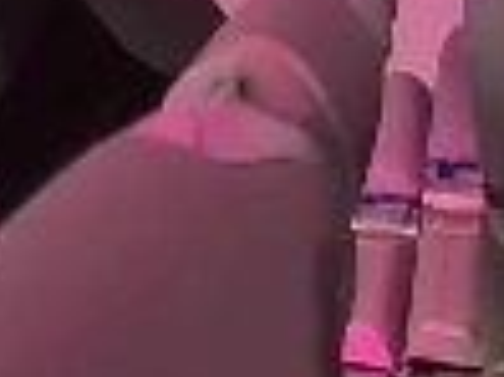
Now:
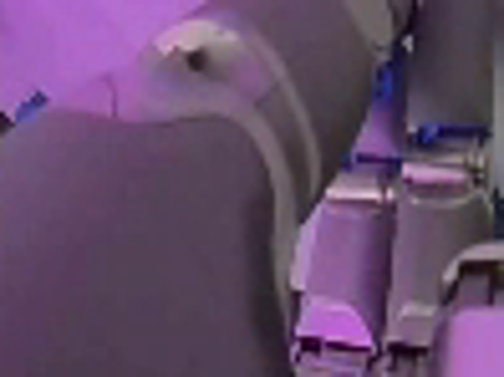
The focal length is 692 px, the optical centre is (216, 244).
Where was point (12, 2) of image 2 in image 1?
out of view
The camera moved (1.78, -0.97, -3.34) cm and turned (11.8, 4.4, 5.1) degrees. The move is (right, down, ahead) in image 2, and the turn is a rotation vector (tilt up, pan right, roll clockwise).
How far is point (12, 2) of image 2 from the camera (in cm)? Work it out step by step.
In image 1: out of view, so can't triangulate
Depth by eye ~ 24.0 cm
